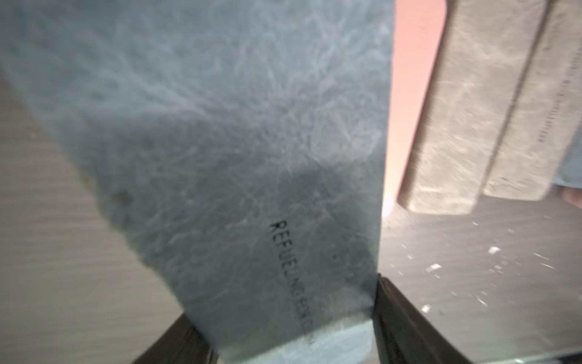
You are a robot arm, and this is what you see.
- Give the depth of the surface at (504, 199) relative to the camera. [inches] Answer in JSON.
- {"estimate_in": 8.7}
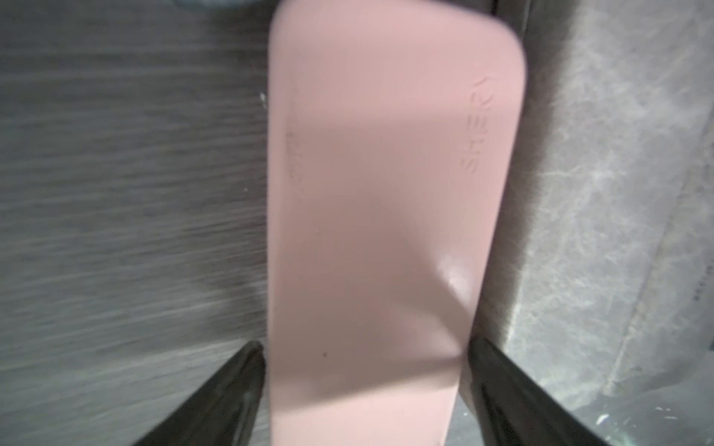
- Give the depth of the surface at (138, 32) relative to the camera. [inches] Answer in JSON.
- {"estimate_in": 2.7}
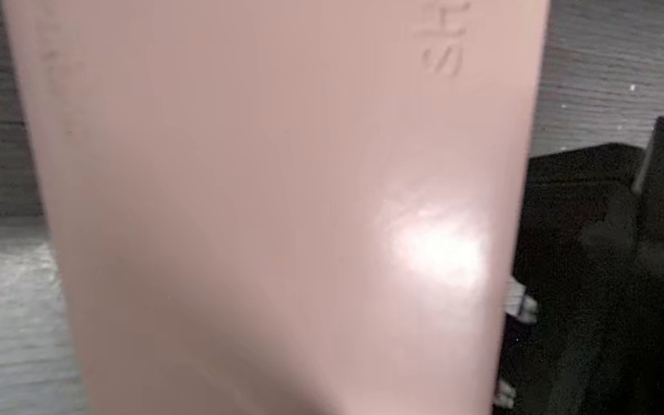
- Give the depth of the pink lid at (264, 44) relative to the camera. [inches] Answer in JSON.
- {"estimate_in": 2.6}
